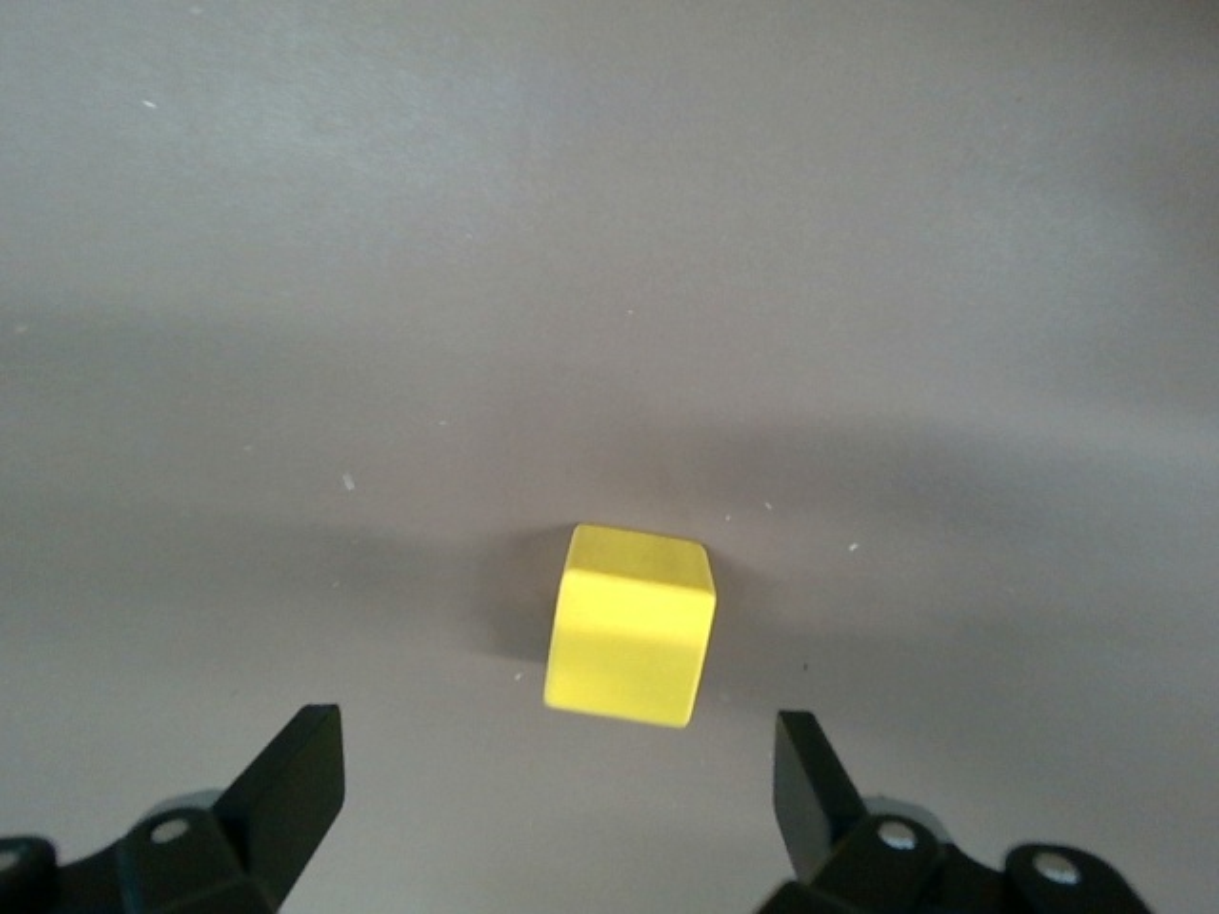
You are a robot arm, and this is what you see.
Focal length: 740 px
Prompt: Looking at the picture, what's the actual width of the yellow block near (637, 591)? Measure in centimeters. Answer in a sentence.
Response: A grasp on the yellow block near (637, 591) requires a jaw opening of about 4.9 cm.

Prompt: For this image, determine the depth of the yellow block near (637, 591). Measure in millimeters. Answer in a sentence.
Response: The range from the camera to the yellow block near (637, 591) is 235 mm.

